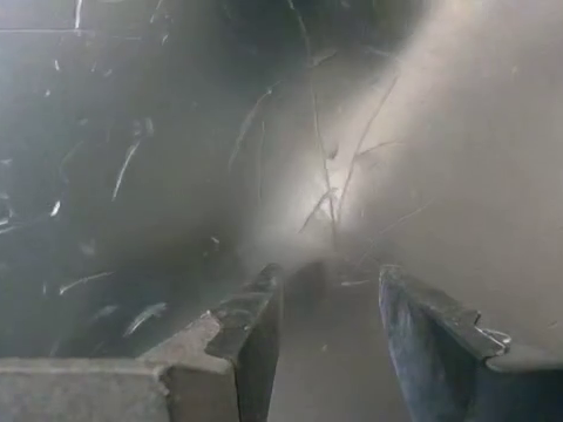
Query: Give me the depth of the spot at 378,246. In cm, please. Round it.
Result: 15 cm.
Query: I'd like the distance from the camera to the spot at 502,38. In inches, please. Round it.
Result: 6 in.
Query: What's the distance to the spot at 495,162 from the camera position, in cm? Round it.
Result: 16 cm.
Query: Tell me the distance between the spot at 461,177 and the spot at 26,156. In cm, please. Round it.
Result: 17 cm.
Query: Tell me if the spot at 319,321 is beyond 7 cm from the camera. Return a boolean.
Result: True
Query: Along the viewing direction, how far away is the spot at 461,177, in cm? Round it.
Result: 16 cm.
